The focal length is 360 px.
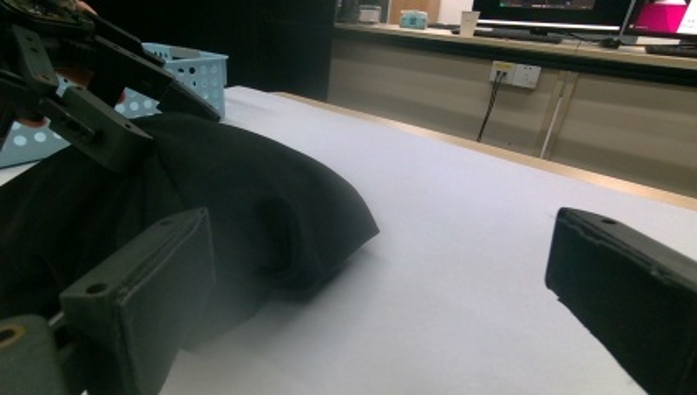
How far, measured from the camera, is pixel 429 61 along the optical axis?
150.9 cm

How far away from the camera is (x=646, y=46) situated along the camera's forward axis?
4.215 ft

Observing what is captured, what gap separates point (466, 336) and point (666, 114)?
4.632 ft

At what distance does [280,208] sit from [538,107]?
4.694 ft

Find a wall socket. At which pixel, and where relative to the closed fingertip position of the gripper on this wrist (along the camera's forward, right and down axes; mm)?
(515,76), offset (1216, 616, -456)

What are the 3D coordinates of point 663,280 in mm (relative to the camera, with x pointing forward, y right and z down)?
(63, 56, 15)

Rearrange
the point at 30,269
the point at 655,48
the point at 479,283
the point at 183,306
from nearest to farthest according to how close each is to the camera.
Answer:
the point at 183,306, the point at 30,269, the point at 479,283, the point at 655,48

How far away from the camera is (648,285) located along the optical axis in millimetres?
65

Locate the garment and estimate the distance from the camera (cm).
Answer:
(247, 198), 17.6 cm

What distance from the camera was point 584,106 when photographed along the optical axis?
4.184ft

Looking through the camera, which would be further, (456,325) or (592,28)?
(592,28)

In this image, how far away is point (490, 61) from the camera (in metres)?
1.375

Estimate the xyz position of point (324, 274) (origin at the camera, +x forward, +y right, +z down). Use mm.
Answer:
(211, -14, 46)

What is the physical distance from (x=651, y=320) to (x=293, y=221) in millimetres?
146

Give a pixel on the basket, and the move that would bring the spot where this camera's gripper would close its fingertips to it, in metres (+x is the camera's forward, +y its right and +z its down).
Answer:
(198, 69), offset (0.324, -0.193, -0.162)

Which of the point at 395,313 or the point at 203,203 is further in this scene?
the point at 395,313

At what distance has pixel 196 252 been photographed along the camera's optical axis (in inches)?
3.27

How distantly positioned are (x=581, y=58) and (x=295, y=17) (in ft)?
3.221

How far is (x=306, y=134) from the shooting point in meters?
0.468

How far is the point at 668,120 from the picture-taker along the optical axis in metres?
1.160
